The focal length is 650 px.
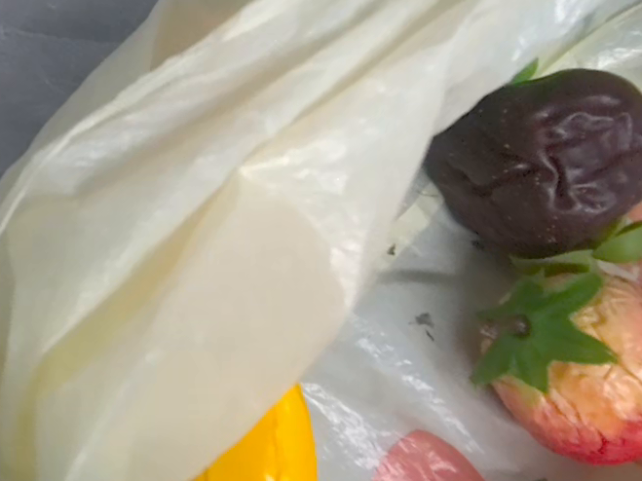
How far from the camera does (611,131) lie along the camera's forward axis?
239mm

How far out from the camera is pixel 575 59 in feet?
0.909

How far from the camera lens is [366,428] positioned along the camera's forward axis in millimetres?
217

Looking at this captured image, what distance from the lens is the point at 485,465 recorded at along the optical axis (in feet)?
0.767

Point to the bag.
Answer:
(203,213)

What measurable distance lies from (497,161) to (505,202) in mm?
12

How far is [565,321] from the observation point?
0.759ft

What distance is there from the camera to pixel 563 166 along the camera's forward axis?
23.5 cm

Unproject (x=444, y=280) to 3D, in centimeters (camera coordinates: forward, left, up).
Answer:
(24.9, -3.7, -1.2)

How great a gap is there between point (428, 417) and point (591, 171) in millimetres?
86

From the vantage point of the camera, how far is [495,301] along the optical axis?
256 mm

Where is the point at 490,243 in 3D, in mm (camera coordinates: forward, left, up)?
(258, -52, 0)

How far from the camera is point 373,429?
8.57 inches
